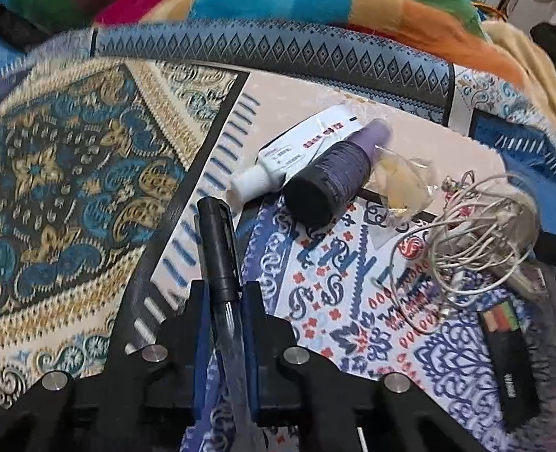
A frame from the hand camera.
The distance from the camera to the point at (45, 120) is 15.3 centimeters.
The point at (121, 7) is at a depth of 29.0 centimeters.
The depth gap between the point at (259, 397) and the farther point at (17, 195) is 5.4 centimeters.
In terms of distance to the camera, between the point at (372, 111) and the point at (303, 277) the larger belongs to the point at (372, 111).
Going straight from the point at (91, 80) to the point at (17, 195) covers 10.0 centimeters.
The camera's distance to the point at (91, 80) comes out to 17.8 centimeters.
